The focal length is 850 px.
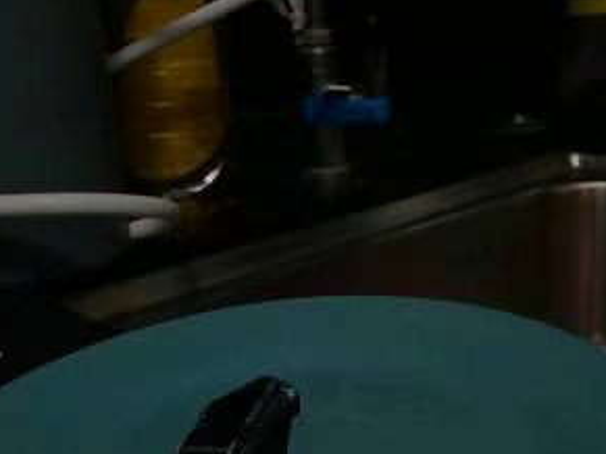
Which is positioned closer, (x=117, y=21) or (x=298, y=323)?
(x=298, y=323)

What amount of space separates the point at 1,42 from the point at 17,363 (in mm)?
165

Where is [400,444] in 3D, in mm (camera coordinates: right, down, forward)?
(30, 66, 255)

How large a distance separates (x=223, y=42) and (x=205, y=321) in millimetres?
302

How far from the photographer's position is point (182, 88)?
23.07 inches

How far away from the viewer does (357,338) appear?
0.318 meters

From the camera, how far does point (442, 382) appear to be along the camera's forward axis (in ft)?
0.937

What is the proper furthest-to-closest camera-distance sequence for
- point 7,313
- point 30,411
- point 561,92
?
point 561,92, point 7,313, point 30,411

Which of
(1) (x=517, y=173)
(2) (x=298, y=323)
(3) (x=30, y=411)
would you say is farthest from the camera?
(1) (x=517, y=173)

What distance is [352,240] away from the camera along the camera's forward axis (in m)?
0.609

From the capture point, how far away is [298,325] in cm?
33.0

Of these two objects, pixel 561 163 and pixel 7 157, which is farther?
pixel 561 163

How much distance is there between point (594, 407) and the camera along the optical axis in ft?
0.776

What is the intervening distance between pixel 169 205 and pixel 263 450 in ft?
1.268

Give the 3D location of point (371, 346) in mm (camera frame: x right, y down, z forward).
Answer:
(26, 44, 313)

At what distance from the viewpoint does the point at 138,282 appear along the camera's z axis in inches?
20.38

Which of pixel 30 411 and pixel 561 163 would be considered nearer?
pixel 30 411

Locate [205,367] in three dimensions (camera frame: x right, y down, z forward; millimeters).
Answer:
(-35, 52, 316)

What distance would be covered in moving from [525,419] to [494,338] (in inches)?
1.83

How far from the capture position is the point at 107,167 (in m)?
0.496

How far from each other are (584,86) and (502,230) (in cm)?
22.9

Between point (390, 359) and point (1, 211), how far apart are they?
0.223 metres

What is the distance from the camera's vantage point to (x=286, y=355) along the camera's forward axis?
31.9 centimetres
